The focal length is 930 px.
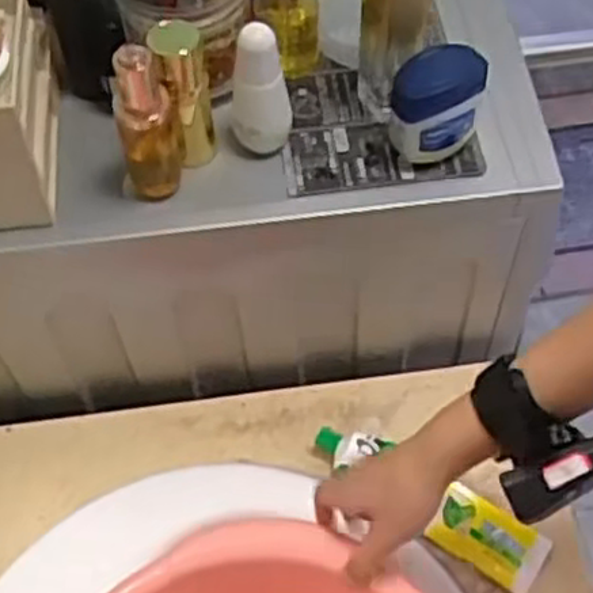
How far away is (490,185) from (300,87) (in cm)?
17.2

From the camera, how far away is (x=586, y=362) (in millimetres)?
513

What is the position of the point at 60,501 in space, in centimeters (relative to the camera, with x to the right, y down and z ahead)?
(-19.9, 17.2, 80.3)

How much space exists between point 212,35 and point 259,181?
11.0 centimetres

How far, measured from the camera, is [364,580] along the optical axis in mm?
643

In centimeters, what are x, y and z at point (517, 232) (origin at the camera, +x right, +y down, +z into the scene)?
(17.2, -5.0, 71.7)

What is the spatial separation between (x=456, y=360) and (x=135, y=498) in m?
0.31

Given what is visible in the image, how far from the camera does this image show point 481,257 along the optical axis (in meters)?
0.74

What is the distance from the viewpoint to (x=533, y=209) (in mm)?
695

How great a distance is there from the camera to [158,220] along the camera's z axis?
673mm

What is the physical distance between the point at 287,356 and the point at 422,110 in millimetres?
297

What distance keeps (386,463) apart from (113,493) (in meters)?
0.28

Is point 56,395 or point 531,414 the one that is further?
point 56,395

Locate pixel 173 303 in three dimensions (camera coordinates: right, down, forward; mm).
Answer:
(-99, 5, 757)

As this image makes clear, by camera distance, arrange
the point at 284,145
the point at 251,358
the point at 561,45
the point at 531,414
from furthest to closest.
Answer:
1. the point at 561,45
2. the point at 251,358
3. the point at 284,145
4. the point at 531,414

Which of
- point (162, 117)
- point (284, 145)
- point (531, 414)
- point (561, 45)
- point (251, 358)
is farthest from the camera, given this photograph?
point (561, 45)

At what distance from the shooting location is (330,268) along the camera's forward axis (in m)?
0.74

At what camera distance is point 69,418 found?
83.3cm

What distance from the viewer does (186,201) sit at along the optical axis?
2.237 ft

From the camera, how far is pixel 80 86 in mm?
740

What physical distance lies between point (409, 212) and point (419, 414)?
22.4cm

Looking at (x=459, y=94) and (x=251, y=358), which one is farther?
(x=251, y=358)
